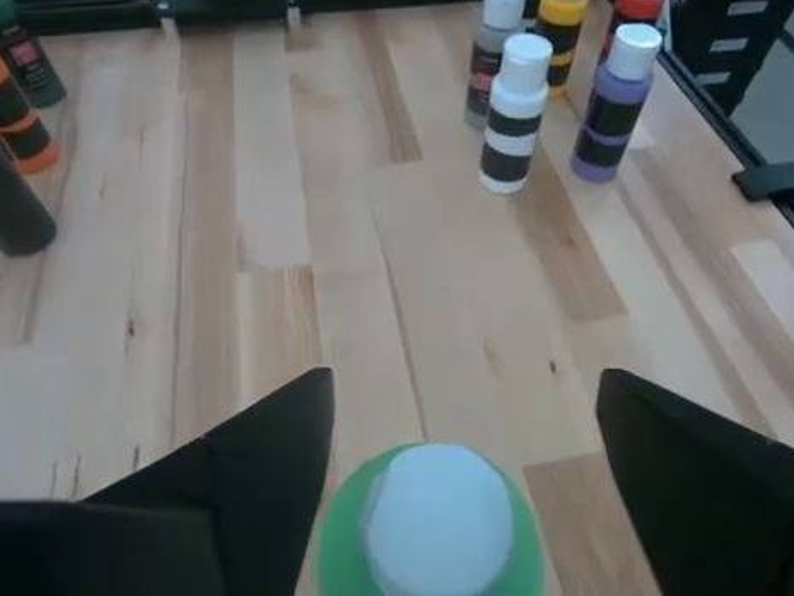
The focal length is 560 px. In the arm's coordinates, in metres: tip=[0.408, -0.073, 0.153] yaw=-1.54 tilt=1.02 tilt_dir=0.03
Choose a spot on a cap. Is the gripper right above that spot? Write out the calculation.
Cap: at (432, 497)
Going straight down, the gripper lands at: (451, 577)
Gap right in the image ≈ -0.009 m
Gap up in the image ≈ -0.021 m (as if seen from straight overhead; perspective puts the point's pixel above the landing spot)
Image right, in the arm's axes = (cos(yaw), sin(yaw)) = (cos(-1.54), sin(-1.54)) = (0.031, -1.000)
Image up, in the arm's axes = (-sin(yaw), cos(yaw)) = (1.000, 0.031)
Move = gap right · image right + gap up · image up = -0.009 · (0.031, -1.000) + (-0.021) · (1.000, 0.031) = (-0.021, 0.008) m
Goal = tip + move = (0.408, -0.073) + (-0.021, 0.008) = (0.387, -0.065) m
Length of the move = √((-0.021)² + 0.008²) = 0.022 m
Lined up (within 0.02 m)? 0.022 ≥ 0.02, so no
